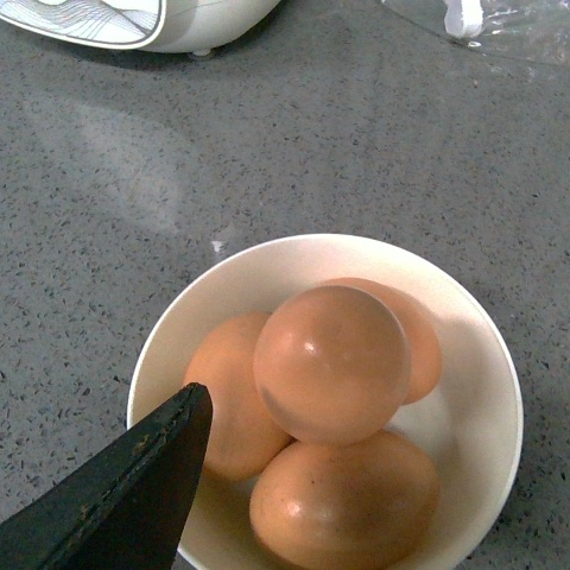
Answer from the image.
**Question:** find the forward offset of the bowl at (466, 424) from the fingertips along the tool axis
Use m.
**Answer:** 0.043 m.

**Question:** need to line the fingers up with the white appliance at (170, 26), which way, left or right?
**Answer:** Left.

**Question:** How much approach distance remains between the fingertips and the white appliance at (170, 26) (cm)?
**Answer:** 23.8 cm.

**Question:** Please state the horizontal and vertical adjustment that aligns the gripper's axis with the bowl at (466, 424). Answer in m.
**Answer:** 0.030 m right, then 0.052 m down.

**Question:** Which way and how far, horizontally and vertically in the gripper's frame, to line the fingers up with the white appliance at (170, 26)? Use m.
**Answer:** 0.117 m left, then 0.066 m up.

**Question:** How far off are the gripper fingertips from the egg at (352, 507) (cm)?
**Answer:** 4.4 cm.

